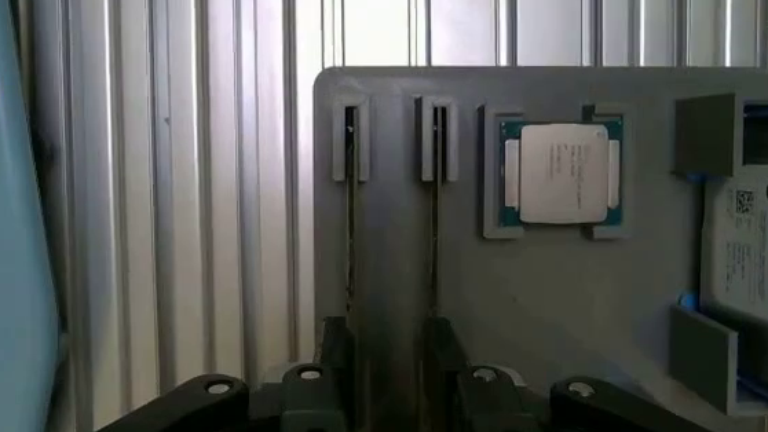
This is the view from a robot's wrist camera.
Q1. Not the length, the width: how wide is the silver processor chip near (563, 156)?
(A) 8 cm
(B) 4 cm
(C) 2 cm
A1. B

Q2. distance from camera to the silver processor chip near (563, 156)?
(A) 23 cm
(B) 45 cm
A2. A

